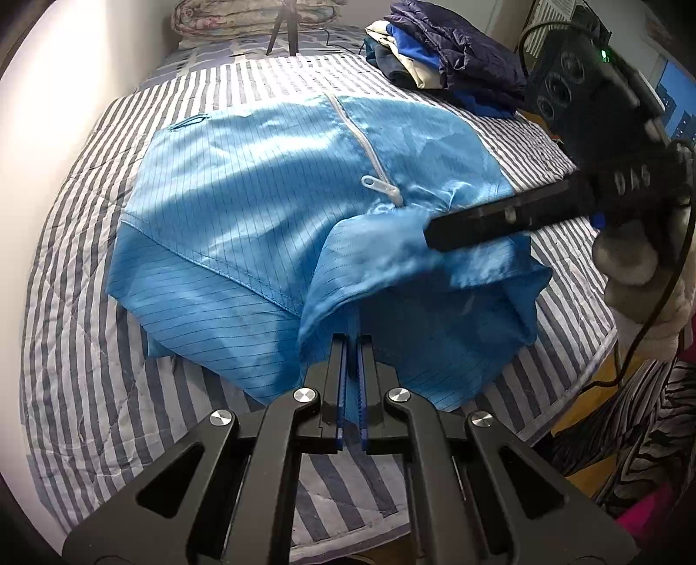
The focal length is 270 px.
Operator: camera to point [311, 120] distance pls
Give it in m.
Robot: 0.205 m
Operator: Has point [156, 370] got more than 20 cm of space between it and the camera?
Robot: no
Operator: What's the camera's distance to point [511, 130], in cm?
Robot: 40.0 cm
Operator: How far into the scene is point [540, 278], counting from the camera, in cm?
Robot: 14.7 cm
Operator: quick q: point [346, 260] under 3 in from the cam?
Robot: no
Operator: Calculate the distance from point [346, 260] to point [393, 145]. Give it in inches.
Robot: 5.2 in
